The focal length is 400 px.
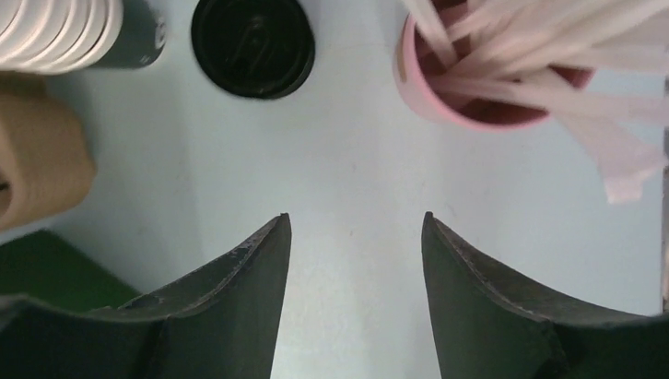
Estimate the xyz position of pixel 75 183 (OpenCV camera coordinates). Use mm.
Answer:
(-220, -6, 349)

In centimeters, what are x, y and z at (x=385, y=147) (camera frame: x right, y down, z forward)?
(5.0, -4.1, 38.1)

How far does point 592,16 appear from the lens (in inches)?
6.95

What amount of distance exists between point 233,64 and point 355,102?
4.64 inches

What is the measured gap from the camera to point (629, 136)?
6.64 inches

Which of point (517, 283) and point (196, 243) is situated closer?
point (517, 283)

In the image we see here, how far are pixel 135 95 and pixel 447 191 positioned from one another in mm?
315

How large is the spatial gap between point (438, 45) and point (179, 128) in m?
0.266

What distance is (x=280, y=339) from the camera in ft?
1.417

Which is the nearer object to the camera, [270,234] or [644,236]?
[270,234]

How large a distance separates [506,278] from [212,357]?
6.2cm

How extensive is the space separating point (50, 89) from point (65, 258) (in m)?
0.165

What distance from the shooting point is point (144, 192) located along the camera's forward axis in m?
0.410

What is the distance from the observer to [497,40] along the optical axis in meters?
0.227

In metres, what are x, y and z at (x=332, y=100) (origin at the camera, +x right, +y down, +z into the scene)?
(-0.002, -0.084, 0.376)

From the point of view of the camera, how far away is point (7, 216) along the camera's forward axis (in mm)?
302

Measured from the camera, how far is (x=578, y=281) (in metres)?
0.392

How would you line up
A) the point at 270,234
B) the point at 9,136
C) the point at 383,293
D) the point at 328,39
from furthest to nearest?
the point at 383,293, the point at 328,39, the point at 9,136, the point at 270,234

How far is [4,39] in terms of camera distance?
21.4cm

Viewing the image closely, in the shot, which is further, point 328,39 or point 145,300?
point 328,39

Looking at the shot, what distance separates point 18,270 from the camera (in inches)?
14.35

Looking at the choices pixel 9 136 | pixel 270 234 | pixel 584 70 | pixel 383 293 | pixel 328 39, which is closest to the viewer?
pixel 270 234

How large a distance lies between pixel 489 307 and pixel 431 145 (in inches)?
12.52
